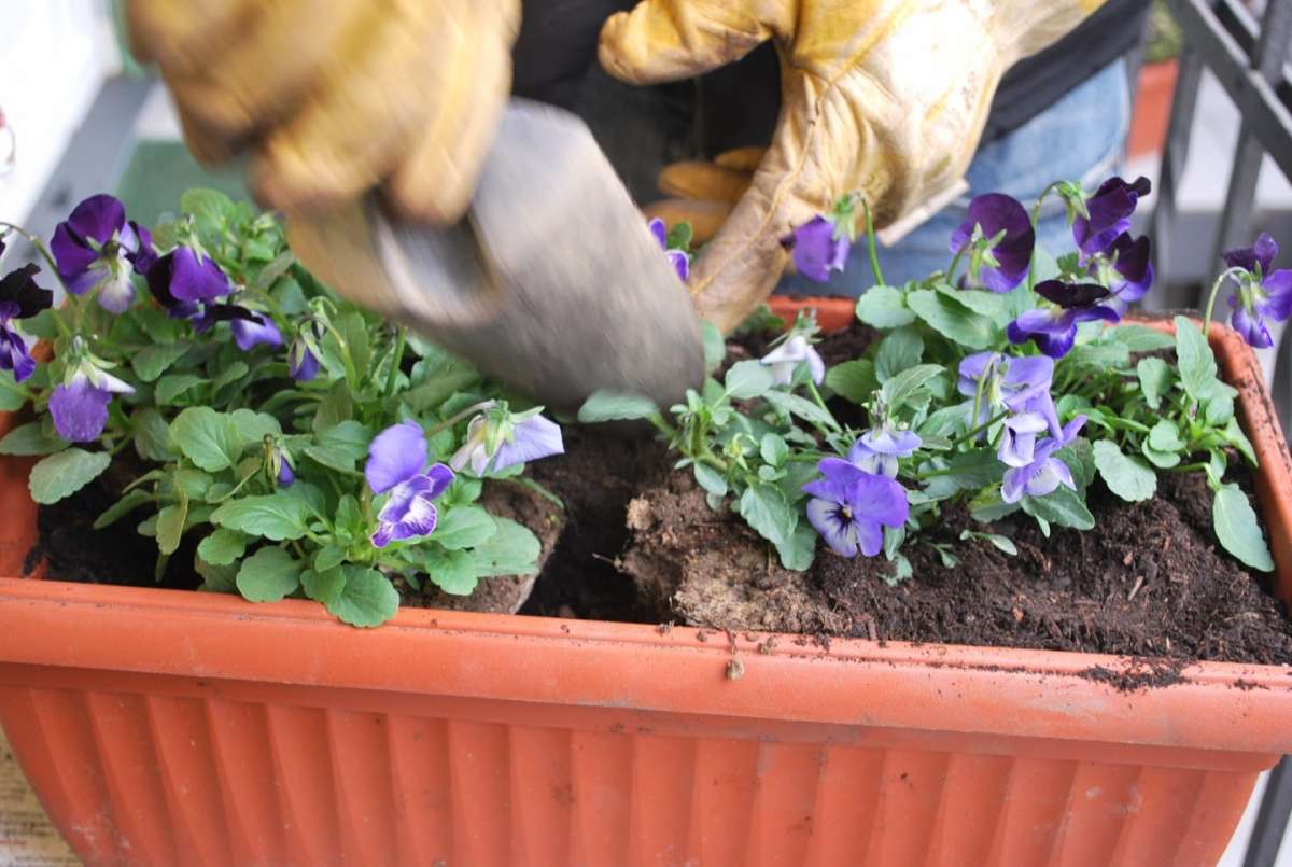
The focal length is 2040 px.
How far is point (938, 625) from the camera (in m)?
0.78
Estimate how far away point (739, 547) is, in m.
0.81
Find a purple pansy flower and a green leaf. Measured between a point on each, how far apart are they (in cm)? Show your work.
Purple pansy flower: pixel (403, 484), depth ≈ 74.4 cm
Green leaf: pixel (265, 516), depth ≈ 76.1 cm
Gap in the image plane ≈ 5.5 cm
Depth gap = 76.1 − 74.4 = 1.7 cm
Straight-line distance = √(gap in the image plane² + depth gap²) = √(5.5² + 1.7²) = 5.8 cm
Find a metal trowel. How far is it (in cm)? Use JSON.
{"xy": [524, 270], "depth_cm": 66.7}
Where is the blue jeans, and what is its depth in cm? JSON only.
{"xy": [1014, 173], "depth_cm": 102.8}
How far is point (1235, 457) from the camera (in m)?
0.84
